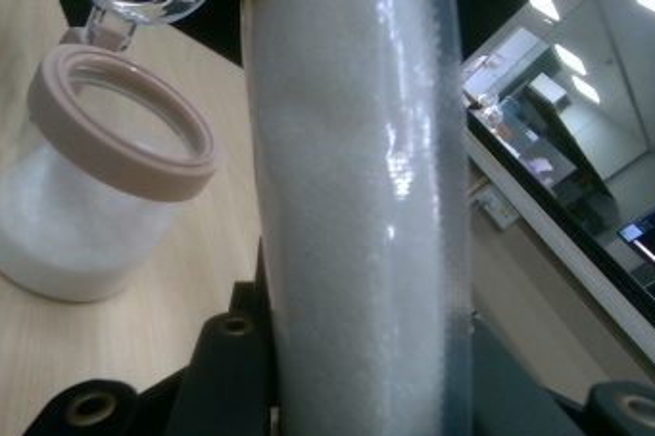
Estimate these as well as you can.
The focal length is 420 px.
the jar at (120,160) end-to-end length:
11.5 cm.
